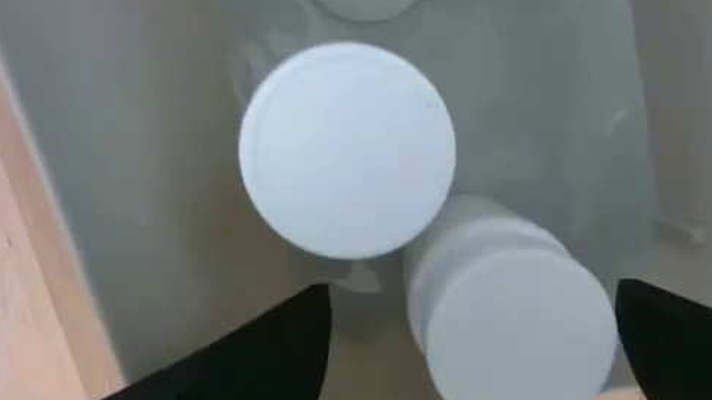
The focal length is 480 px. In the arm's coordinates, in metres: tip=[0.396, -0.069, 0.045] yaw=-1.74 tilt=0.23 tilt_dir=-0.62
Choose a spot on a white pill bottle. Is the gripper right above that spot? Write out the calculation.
White pill bottle: pixel (508, 329)
Spot straight below the gripper: (470, 296)
Gap right in the image ≈ 0.002 m
Gap up in the image ≈ 0.002 m
Image right, in the arm's axes = (cos(yaw), sin(yaw)) = (cos(-1.74), sin(-1.74)) = (-0.168, -0.986)
Image up, in the arm's axes = (-sin(yaw), cos(yaw)) = (0.986, -0.168)
Move = gap right · image right + gap up · image up = 0.002 · (-0.168, -0.986) + 0.002 · (0.986, -0.168) = (0.002, -0.002) m
Target = tip + move = (0.396, -0.069) + (0.002, -0.002) = (0.398, -0.071) m
Length of the move = √(0.002² + (-0.002)²) = 0.003 m
Lined up (within 0.02 m)? 0.003 < 0.02, so yes
